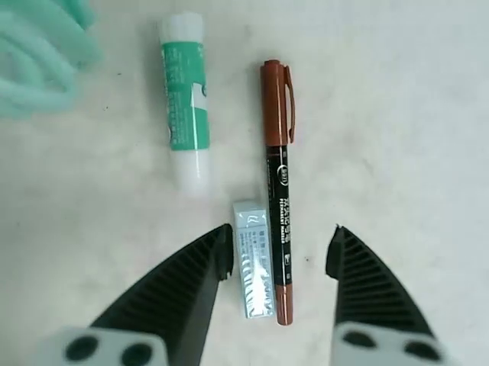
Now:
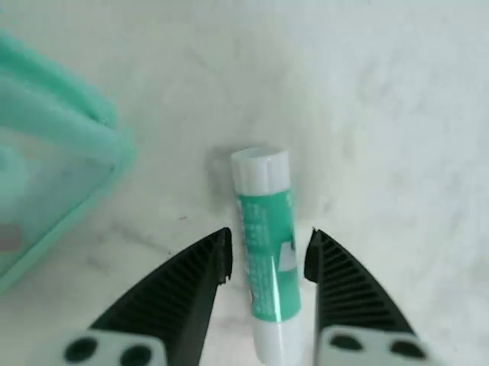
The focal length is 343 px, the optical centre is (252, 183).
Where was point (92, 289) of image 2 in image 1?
[38, 145]
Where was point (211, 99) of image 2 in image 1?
out of view
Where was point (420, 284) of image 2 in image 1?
[315, 157]
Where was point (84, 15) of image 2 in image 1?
out of view
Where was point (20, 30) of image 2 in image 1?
out of view
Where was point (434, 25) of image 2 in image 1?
out of view
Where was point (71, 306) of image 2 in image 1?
[17, 161]
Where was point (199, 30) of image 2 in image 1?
out of view
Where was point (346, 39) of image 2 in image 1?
out of view
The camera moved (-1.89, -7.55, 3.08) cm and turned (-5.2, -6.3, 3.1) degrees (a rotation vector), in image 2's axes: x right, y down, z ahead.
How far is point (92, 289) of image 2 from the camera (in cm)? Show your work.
In image 1: (38, 145)
Lens distortion: small
With the camera's turn undone = (38, 145) rotated by (5.2, 6.3, -3.1) degrees = (83, 126)
Disparity in y = 126 - 289 = -163 px
Pixels from centre = 126 - 183 = -57 px
Depth = (focal length * move down - pixels from centre * move ahead) / disparity = (343 * (-7.55) - (-57) * 3.08) / (-163) = (-2589.65 - (-175.56)) / (-163) = -2414.09 / (-163) = 14.8 cm
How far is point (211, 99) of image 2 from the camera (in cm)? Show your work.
In image 1: out of view, so can't triangulate
Depth ≈ 12.7 cm
